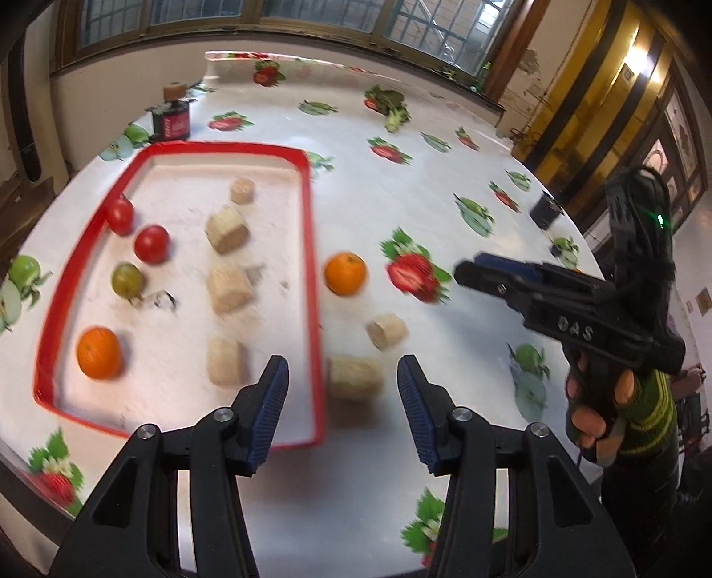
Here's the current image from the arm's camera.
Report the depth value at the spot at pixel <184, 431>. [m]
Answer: It's roughly 0.070 m from the lens.
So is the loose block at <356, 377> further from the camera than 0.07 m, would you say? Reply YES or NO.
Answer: YES
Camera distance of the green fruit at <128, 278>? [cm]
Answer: Depth: 15.7 cm.
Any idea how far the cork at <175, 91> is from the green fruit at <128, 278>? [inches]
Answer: Somewhere around 10.5 in.
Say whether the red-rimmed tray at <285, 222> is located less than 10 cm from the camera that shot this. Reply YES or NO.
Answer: NO
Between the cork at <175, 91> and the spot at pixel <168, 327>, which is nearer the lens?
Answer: The spot at pixel <168, 327>, it seems.
